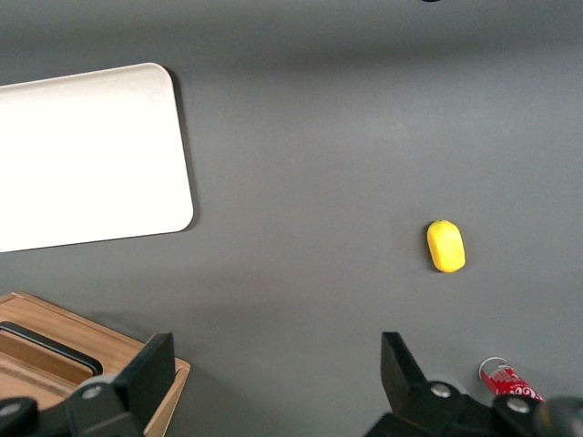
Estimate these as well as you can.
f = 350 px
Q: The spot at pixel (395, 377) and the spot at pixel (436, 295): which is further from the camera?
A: spot at pixel (436, 295)
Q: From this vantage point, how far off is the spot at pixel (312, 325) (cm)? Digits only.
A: 58.6
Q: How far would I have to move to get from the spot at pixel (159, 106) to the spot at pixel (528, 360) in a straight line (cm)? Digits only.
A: 73.1
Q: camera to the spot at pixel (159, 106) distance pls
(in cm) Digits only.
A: 54.5
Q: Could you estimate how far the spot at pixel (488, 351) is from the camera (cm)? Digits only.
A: 58.2
